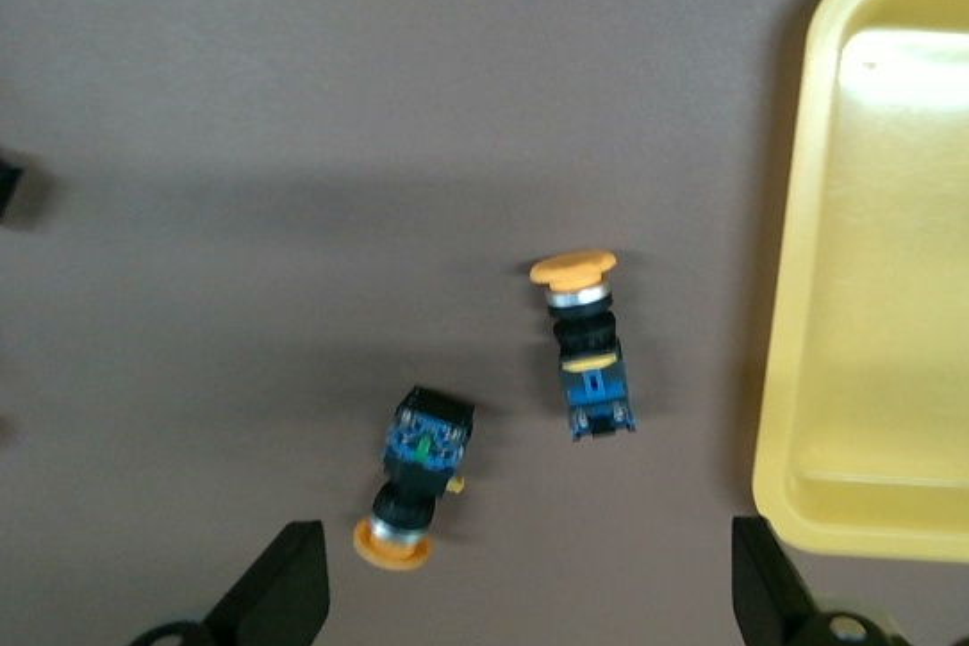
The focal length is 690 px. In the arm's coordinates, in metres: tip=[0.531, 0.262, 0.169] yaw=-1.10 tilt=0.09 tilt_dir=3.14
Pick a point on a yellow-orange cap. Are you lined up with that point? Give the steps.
Yellow-orange cap: at (573, 272)
Where the gripper would land: (560, 351)
Error right in the image ≈ 0.006 m
Error up in the image ≈ 0.035 m
Image right, in the arm's axes = (cos(yaw), sin(yaw)) = (cos(-1.10), sin(-1.10)) = (0.454, -0.891)
Image up, in the arm's axes = (-sin(yaw), cos(yaw)) = (0.891, 0.454)
Move = error right · image right + error up · image up = 0.006 · (0.454, -0.891) + 0.035 · (0.891, 0.454) = (0.034, 0.011) m
New position = tip + move = (0.531, 0.262) + (0.034, 0.011) = (0.565, 0.273) m
Distance to move = √(0.034² + 0.011²) = 0.036 m
Lined up (within 0.02 m)? 0.036 ≥ 0.02, so no
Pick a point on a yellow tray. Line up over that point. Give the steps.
Yellow tray: at (953, 402)
Where the gripper would land: (560, 351)
Error right in the image ≈ 0.190 m
Error up in the image ≈ -0.037 m
Image right, in the arm's axes = (cos(yaw), sin(yaw)) = (cos(-1.10), sin(-1.10)) = (0.454, -0.891)
Image up, in the arm's axes = (-sin(yaw), cos(yaw)) = (0.891, 0.454)
Move = error right · image right + error up · image up = 0.190 · (0.454, -0.891) + (-0.037) · (0.891, 0.454) = (0.053, -0.186) m
New position = tip + move = (0.531, 0.262) + (0.053, -0.186) = (0.584, 0.076) m
Distance to move = √(0.053² + (-0.186)²) = 0.193 m
Lined up before the move (within 0.02 m)? 0.193 ≥ 0.02, so no
